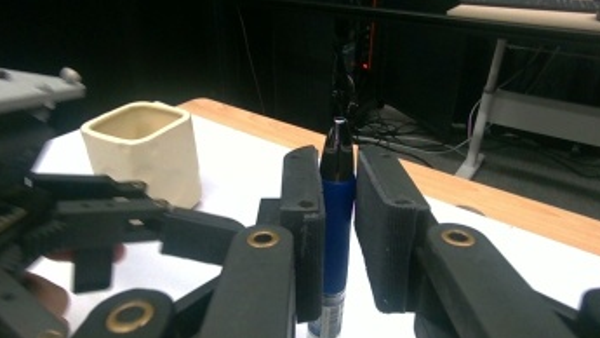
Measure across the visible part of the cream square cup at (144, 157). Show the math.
Real span ≈ 9.7 cm
Opposite edges: (92, 165), (196, 150)
Span in the image = √((196 - 92)² + (165 - 150)²) = 105 px
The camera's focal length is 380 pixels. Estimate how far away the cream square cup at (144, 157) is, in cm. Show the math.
Distance = focal length × real span / span in the image = 380 × 9.7 / 105 = 35.1 cm
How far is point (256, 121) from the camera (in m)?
0.67
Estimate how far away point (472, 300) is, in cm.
5.2
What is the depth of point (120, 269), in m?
0.34
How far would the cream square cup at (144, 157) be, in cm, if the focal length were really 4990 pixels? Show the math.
Distance = focal length × real span / span in the image = 4990 × 9.7 / 105 = 461.0 cm
